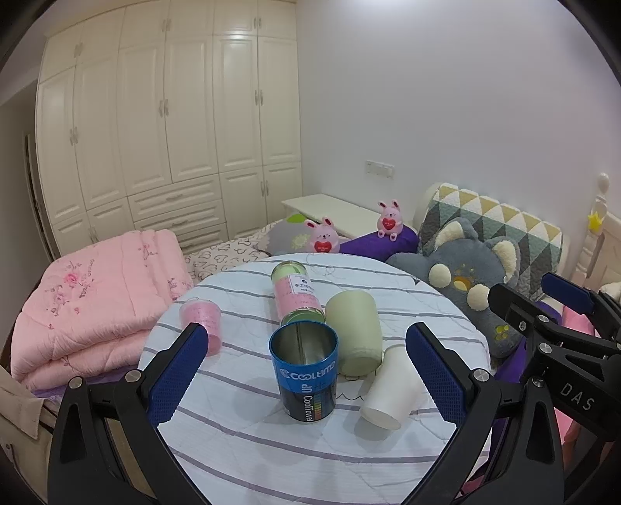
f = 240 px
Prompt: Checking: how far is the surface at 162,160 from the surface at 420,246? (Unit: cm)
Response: approximately 183.5 cm

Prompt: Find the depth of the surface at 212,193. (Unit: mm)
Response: approximately 1837 mm

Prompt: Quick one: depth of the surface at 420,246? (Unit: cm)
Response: approximately 101.4 cm

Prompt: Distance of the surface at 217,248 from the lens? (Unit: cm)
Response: approximately 158.7 cm

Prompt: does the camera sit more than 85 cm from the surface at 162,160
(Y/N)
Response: Y

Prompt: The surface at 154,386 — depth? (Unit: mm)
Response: approximately 59 mm

